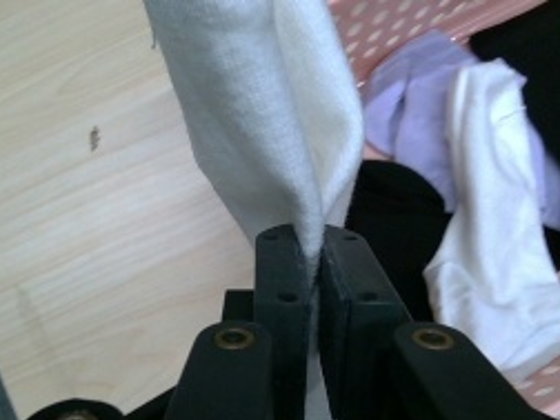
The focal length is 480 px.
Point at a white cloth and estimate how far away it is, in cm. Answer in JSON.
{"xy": [501, 301], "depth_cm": 24.7}
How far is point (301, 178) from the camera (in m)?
0.11
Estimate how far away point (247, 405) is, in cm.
6.2
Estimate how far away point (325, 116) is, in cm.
13.0
